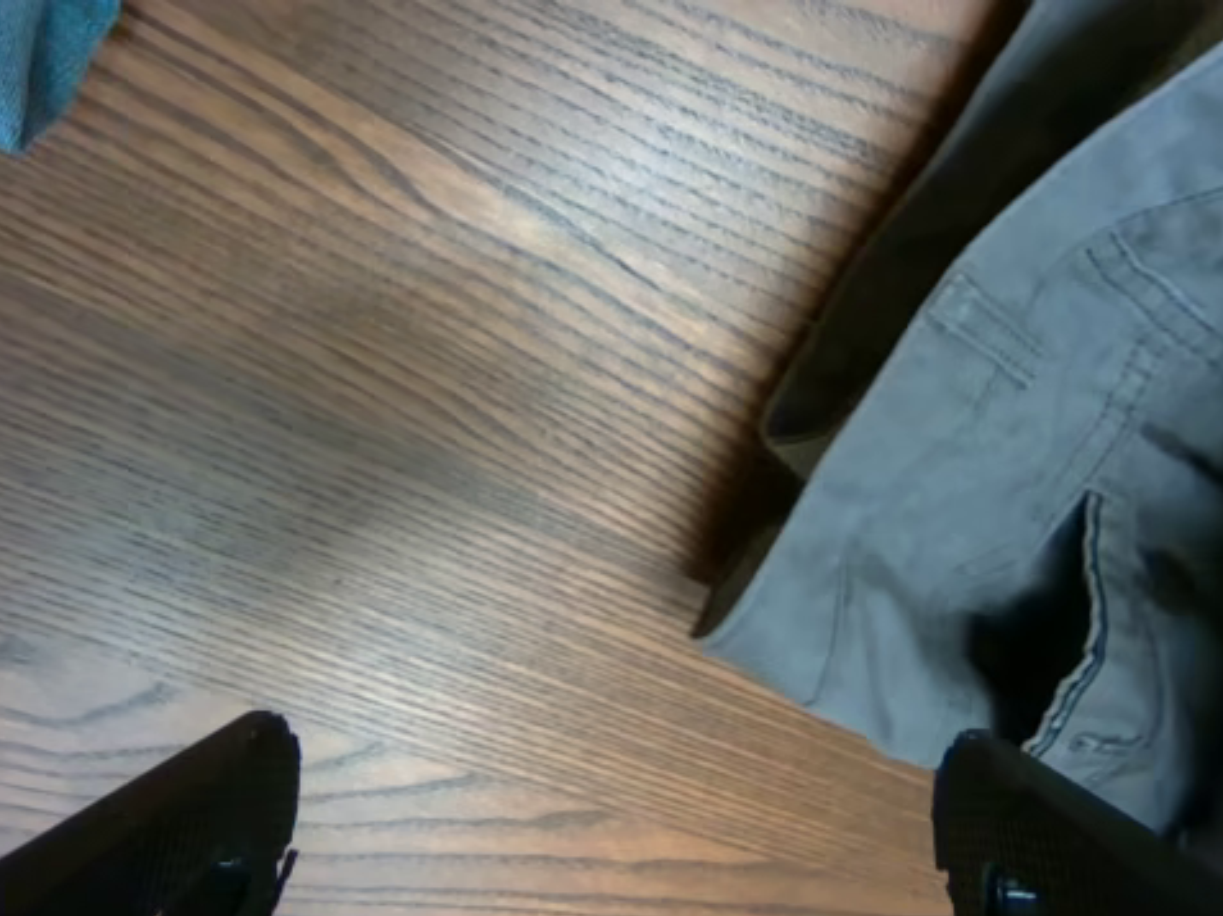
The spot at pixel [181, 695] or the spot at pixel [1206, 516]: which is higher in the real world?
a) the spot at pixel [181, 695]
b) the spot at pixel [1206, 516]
b
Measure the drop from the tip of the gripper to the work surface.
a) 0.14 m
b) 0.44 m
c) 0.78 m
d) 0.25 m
a
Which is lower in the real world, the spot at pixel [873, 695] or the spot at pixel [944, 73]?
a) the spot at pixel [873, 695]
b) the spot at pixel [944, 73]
b
